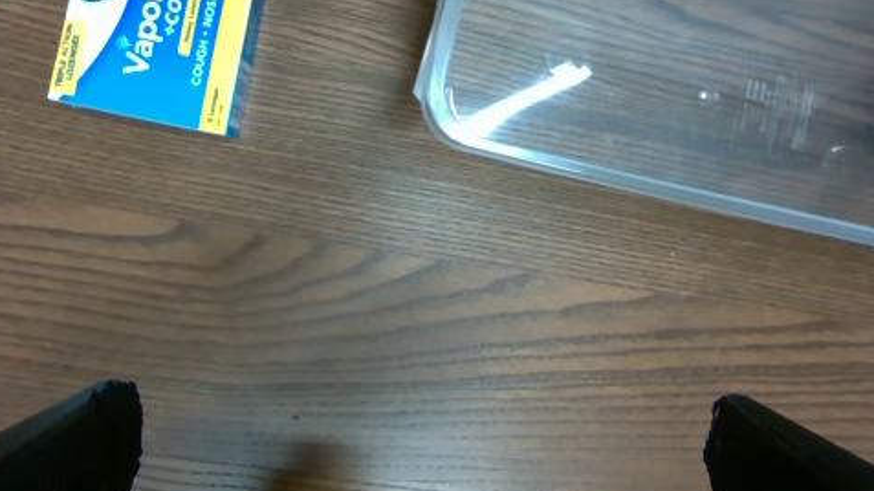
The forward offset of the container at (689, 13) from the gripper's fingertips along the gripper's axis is 26.6 cm.
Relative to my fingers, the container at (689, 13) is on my right.
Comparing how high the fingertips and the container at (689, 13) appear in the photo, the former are lower.
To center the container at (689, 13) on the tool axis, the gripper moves 14.7 cm right and 2.4 cm up.
